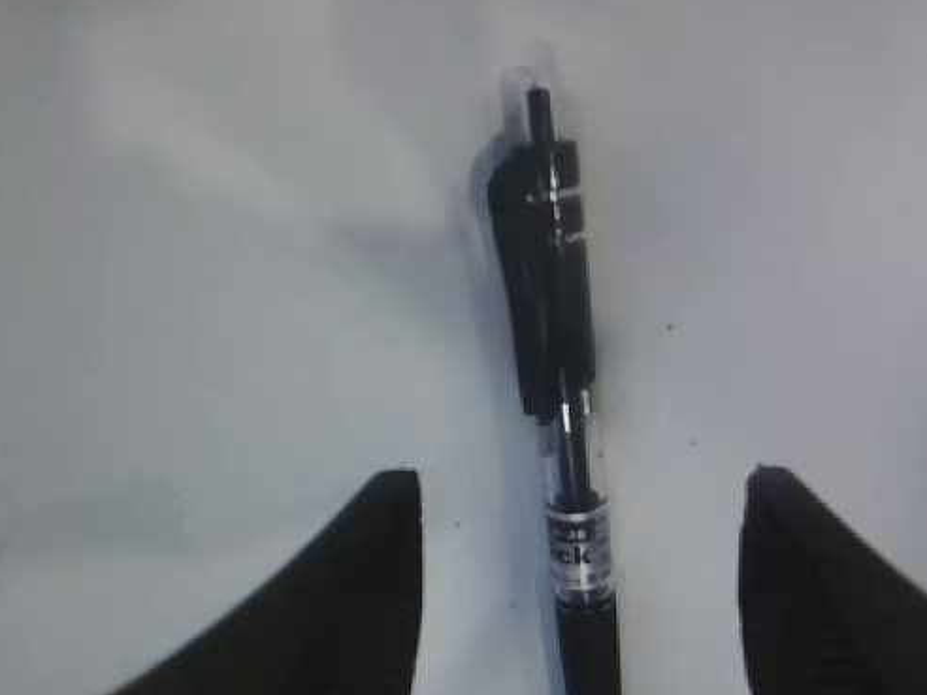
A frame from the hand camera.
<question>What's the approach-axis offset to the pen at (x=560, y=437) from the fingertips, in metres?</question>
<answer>around 0.044 m</answer>
